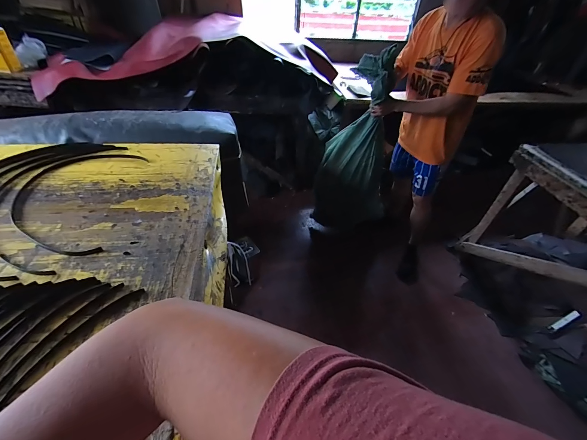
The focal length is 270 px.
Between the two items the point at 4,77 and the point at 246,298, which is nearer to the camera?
the point at 246,298

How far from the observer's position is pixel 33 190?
85.4 centimetres

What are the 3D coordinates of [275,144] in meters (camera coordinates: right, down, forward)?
(-0.150, -0.634, 2.263)

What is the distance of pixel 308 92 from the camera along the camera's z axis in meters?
2.001

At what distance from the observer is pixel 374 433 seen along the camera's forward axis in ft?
0.362

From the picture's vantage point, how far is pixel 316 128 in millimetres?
2451

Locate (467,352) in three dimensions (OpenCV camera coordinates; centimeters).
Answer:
(90.4, 69.1, 139.6)

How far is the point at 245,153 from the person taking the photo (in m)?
2.212

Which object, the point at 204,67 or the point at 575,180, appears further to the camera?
the point at 204,67

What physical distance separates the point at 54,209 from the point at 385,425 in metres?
1.022

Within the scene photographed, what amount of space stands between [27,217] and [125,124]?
583mm

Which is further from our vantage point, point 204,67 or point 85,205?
point 204,67

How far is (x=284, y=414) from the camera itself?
0.407 ft

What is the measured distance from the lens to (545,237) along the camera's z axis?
1.870 meters

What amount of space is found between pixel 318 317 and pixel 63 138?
65.21 inches

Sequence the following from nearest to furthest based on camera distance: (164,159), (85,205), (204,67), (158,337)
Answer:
(158,337) → (85,205) → (164,159) → (204,67)

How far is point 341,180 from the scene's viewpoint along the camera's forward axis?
1651mm

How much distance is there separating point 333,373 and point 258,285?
161.5cm

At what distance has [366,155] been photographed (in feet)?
5.043

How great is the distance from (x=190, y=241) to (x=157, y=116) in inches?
32.77

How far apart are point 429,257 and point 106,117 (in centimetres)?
201.6

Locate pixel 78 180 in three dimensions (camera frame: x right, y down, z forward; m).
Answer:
(-0.727, -0.134, 0.908)

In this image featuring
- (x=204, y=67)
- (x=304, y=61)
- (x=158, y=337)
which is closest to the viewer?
(x=158, y=337)
